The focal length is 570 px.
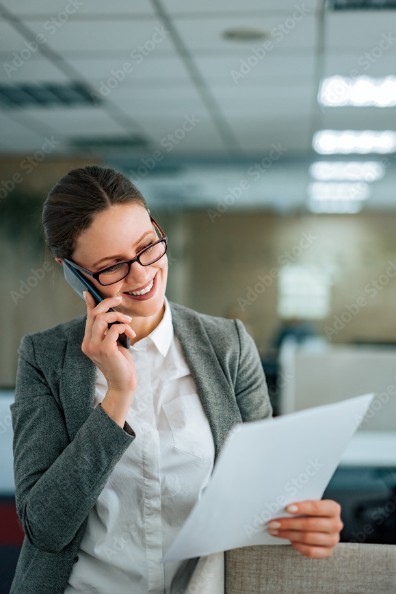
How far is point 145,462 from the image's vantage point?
3.81ft

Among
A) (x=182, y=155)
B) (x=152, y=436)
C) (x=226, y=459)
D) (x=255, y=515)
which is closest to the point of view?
(x=226, y=459)

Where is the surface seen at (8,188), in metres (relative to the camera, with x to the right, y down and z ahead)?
(-1.77, -1.01, 5.30)

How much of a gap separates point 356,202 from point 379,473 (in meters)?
3.86

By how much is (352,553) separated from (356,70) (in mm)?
3289

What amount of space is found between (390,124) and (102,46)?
284cm

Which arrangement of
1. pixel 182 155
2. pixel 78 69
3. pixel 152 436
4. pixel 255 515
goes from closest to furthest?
pixel 255 515 → pixel 152 436 → pixel 78 69 → pixel 182 155

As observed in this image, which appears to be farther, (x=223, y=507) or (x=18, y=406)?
(x=18, y=406)

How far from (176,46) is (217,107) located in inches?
47.8

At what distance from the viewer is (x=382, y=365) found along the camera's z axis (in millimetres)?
4640

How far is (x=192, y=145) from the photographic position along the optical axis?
18.9 feet

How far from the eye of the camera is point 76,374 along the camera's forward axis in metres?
1.20

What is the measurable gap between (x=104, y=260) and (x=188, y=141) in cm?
467

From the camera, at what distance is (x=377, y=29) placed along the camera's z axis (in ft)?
10.0

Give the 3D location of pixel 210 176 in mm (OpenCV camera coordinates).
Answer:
(146, -1362, 6410)

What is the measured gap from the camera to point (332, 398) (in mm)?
4659

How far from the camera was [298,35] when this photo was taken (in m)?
3.11

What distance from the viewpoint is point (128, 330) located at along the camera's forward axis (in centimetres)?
112

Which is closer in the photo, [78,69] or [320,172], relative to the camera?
[78,69]

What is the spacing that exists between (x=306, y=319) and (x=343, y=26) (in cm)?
427

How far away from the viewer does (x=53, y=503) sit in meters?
1.03

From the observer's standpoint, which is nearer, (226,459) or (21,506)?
(226,459)

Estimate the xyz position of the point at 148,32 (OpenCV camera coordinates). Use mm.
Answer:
(-269, -1425, 3060)
